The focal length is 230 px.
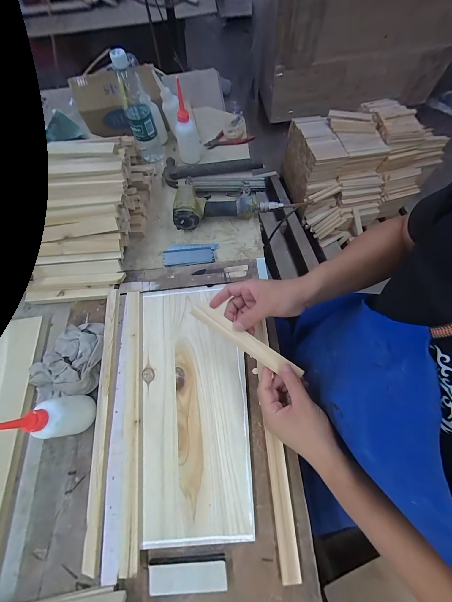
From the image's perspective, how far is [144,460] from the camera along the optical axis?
1.254 feet

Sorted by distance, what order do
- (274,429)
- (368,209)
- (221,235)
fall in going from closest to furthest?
(274,429)
(221,235)
(368,209)

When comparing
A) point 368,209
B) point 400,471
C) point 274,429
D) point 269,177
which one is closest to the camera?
point 400,471

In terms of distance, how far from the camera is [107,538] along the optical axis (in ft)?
1.125

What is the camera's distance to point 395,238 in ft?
1.211

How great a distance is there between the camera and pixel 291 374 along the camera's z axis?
334mm

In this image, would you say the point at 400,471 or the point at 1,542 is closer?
the point at 400,471

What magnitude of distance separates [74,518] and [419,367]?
0.538m

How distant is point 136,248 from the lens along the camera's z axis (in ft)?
1.847

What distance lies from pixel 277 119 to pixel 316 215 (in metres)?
0.890

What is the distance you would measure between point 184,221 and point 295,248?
87.3 cm

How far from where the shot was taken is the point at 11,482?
40.2 centimetres

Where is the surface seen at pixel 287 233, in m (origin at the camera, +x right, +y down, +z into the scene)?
(0.350, -0.389, 1.289)

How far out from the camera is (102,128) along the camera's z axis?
2.161 ft

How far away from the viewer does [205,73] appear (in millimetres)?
811

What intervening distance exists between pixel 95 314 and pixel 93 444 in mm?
251

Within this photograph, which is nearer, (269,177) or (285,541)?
(285,541)

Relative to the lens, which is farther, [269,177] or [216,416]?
[269,177]

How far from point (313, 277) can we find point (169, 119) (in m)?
0.654

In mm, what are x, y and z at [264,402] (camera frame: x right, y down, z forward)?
(57, 149, 330)

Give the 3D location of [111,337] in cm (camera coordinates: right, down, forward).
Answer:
(-22.8, 7.2, 44.8)

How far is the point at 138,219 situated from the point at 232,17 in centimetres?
243.2

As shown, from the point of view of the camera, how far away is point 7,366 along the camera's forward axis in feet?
1.518
